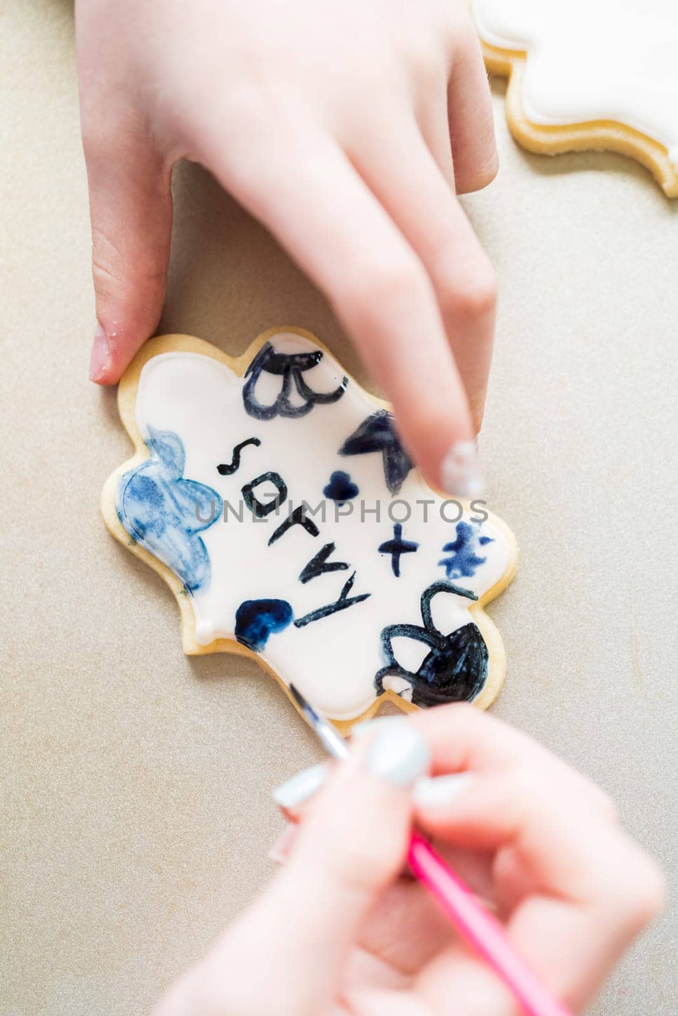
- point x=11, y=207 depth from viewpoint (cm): 20.1
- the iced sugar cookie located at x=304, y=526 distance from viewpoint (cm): 19.4
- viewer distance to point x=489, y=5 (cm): 20.2
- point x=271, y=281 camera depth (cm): 20.1
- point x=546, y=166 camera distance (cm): 20.6
